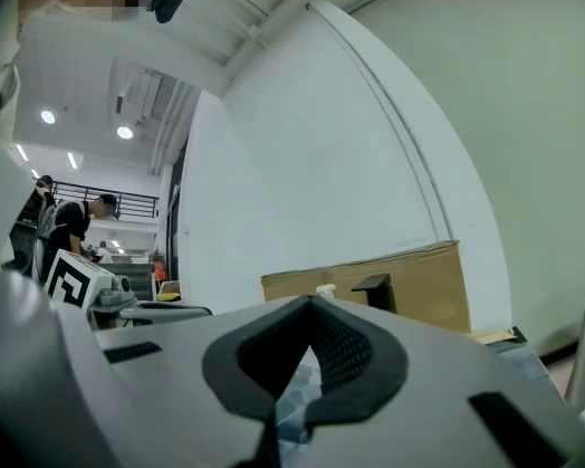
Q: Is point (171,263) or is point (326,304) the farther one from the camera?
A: Point (171,263).
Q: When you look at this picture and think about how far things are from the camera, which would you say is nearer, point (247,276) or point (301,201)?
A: Point (301,201).
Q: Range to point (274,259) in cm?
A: 63.1cm.
